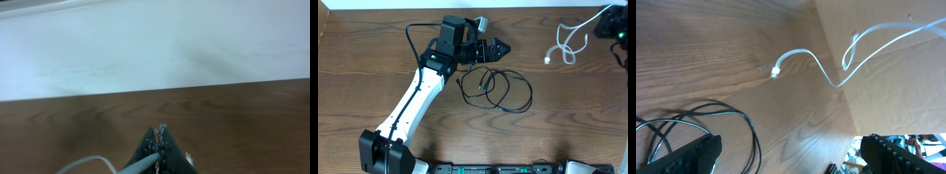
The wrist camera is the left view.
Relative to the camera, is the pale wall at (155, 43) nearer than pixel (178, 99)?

yes

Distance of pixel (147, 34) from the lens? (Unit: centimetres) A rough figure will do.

Somewhere near 43 cm.

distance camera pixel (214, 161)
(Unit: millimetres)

Somewhere near 441 mm.

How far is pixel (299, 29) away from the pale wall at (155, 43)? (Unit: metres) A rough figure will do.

Straight line: 0.39 m.

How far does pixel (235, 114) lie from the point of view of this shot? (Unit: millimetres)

Around 516 mm.

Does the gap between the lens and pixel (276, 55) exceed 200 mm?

yes

